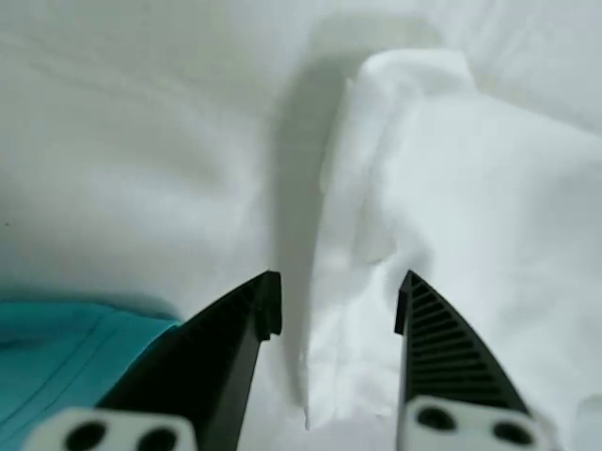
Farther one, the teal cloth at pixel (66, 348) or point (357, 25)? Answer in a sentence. Of the teal cloth at pixel (66, 348) and point (357, 25), the more distant from the viewpoint is the teal cloth at pixel (66, 348).
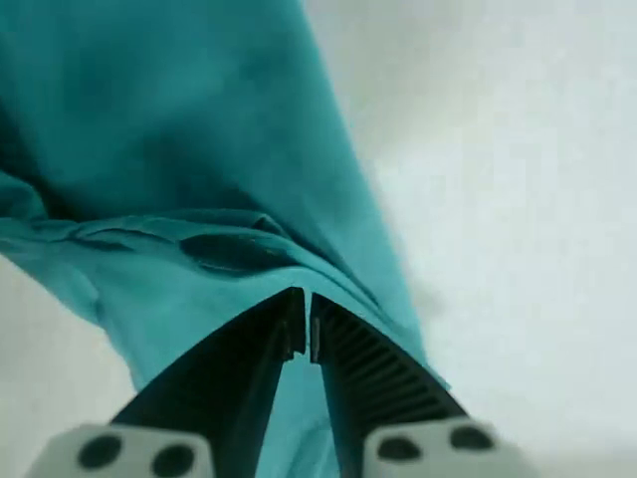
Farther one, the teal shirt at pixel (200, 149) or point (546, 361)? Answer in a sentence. Of the teal shirt at pixel (200, 149) and point (546, 361), the more distant from the viewpoint is point (546, 361).
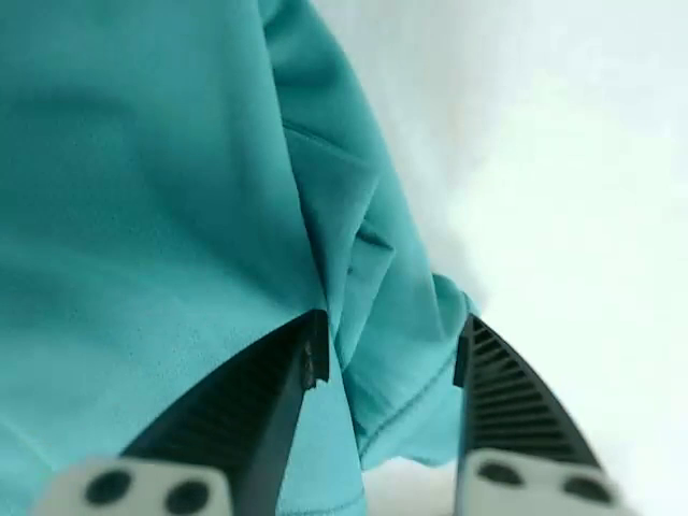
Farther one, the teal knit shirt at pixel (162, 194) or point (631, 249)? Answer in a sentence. Of the teal knit shirt at pixel (162, 194) and point (631, 249), the more distant from the viewpoint is point (631, 249).
